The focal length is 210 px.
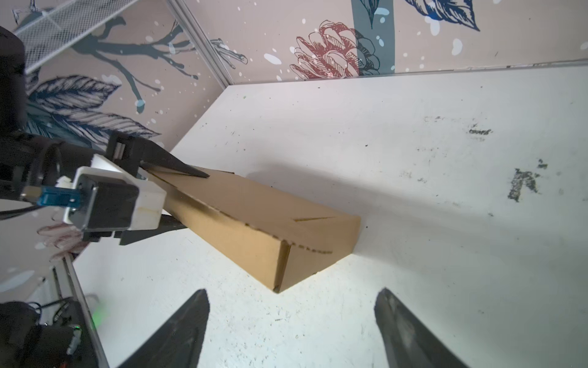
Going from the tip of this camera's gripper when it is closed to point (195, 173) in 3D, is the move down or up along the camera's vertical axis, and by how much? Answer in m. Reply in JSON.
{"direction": "up", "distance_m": 0.059}

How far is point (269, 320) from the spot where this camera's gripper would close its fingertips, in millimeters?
232

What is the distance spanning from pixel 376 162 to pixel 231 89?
2.090 feet

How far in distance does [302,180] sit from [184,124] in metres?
0.598

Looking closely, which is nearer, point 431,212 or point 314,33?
point 431,212

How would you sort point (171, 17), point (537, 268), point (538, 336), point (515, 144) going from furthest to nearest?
point (171, 17) > point (515, 144) > point (537, 268) > point (538, 336)

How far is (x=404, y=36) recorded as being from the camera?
434 mm

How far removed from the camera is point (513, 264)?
219 mm

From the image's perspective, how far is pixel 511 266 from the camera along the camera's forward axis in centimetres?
21.9

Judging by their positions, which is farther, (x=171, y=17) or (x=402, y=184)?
(x=171, y=17)

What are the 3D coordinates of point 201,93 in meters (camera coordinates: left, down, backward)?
(0.354, -0.312, -0.796)

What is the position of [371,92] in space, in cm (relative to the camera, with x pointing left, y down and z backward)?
(-17.3, -18.3, -45.9)

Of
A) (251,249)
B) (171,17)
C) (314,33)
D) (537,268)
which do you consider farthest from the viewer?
(171,17)

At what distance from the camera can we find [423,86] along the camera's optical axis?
40.8cm

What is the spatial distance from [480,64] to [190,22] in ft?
2.680

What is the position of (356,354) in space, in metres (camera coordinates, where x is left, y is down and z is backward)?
(-0.070, 0.181, -0.230)

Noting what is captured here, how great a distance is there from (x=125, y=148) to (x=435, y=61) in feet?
1.834

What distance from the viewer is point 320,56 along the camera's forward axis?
568mm

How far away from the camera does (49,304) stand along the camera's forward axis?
18.37 inches

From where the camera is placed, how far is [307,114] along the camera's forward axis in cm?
50.7

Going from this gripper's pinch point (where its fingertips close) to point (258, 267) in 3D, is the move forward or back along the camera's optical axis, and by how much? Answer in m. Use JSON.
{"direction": "forward", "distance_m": 0.045}

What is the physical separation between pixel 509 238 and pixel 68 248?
97.2 cm

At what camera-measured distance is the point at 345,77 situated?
1.870ft

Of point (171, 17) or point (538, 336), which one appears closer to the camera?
point (538, 336)

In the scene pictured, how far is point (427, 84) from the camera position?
406 millimetres

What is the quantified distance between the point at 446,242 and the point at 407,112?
0.767ft

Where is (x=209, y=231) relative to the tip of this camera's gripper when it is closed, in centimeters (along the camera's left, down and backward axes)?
(6.8, -1.1, -7.8)
